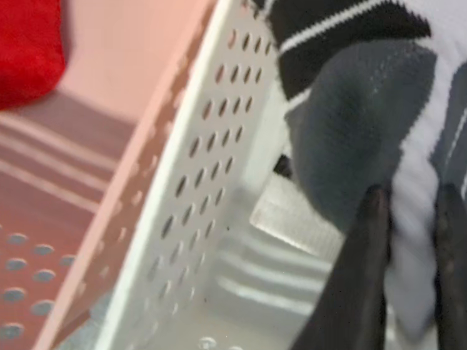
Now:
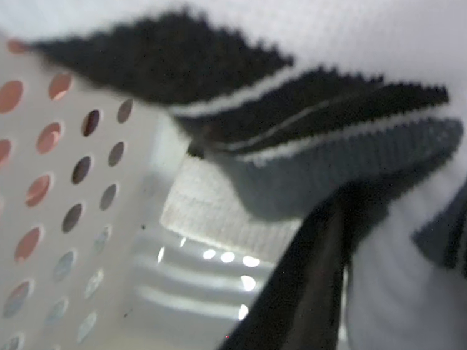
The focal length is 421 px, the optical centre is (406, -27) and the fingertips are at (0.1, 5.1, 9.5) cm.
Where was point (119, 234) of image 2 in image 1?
[216, 228]
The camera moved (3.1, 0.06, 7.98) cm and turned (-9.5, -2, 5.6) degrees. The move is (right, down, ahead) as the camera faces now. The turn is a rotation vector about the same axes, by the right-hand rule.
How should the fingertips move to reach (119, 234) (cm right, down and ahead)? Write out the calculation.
In image 1: (216, 228)
Lens distortion: small
Corrected for the turn = (216, 228) rotated by (9.5, 2, -5.6) degrees = (268, 152)
Disparity in x = 268 − 119 = 149 px
Pixels from centre = 268 − 406 = -138 px
Depth = (focal length × move right − pixels from centre × move ahead) / disparity = (421 × 3.1 − (-138) × 7.98) / 149 = (1305.1 − (-1101.24)) / 149 = 2406.34 / 149 = 16.1 cm
Right of the camera ≈ -11.0 cm
Down from the camera ≈ 9.3 cm
Offset = (right, down, depth) − fingertips = (-11.0, 9.3, 16.1) − (0.1, 5.1, 9.5) = (-11.1, 4.2, 6.6) cm
If I closed now, would that point be between the fingertips? no
